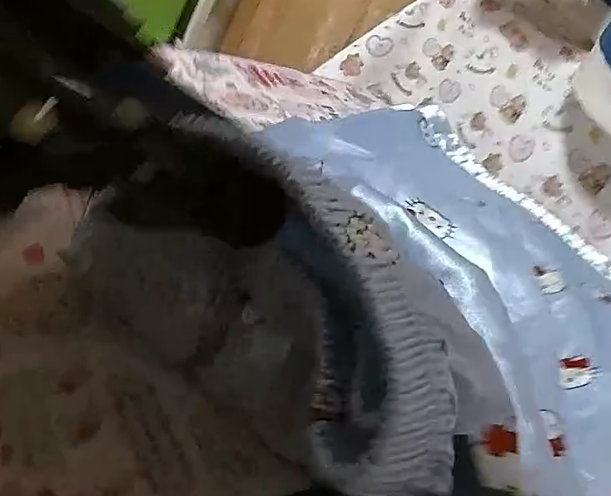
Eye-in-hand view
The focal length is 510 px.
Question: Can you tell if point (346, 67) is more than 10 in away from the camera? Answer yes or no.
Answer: yes

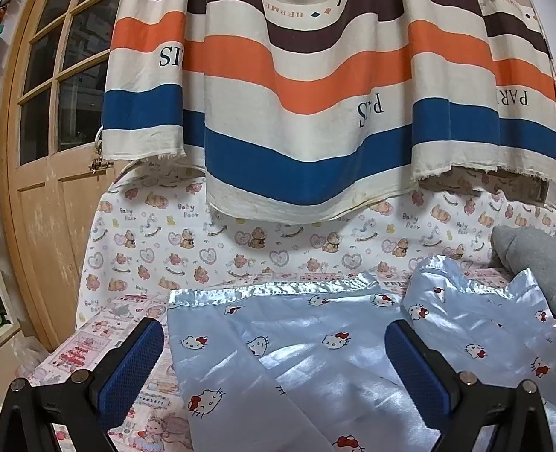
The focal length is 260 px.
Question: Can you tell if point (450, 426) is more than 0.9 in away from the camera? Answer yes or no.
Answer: yes

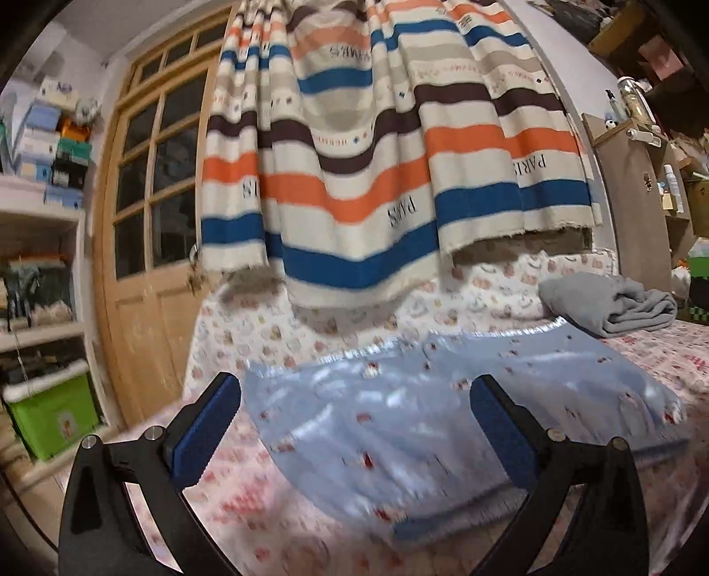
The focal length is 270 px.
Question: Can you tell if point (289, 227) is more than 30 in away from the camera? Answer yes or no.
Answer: no

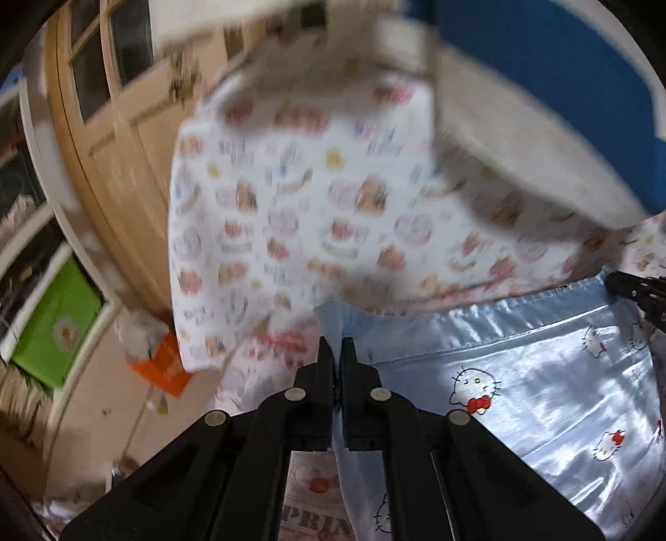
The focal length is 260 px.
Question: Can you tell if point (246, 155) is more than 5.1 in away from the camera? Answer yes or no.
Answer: yes

